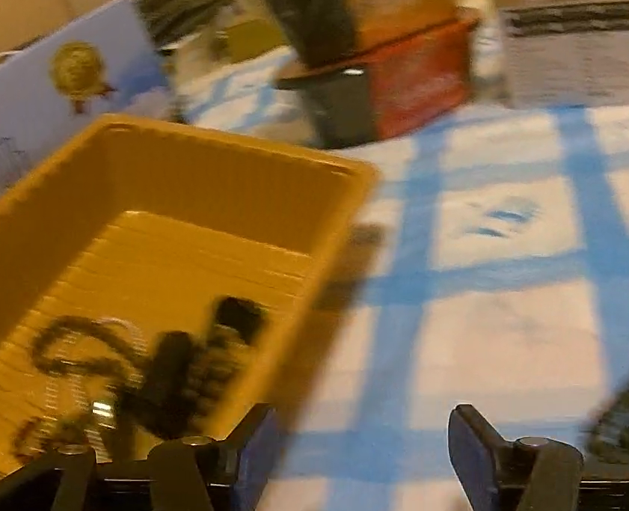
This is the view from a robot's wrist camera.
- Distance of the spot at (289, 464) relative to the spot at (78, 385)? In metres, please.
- 0.127 meters
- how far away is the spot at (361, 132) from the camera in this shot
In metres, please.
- 0.471 meters
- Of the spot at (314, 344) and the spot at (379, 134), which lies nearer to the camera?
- The spot at (314, 344)
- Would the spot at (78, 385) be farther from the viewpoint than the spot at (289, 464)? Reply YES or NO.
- YES
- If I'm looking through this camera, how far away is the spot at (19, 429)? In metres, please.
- 0.256 meters
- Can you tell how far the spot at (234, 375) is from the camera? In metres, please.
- 0.245 meters
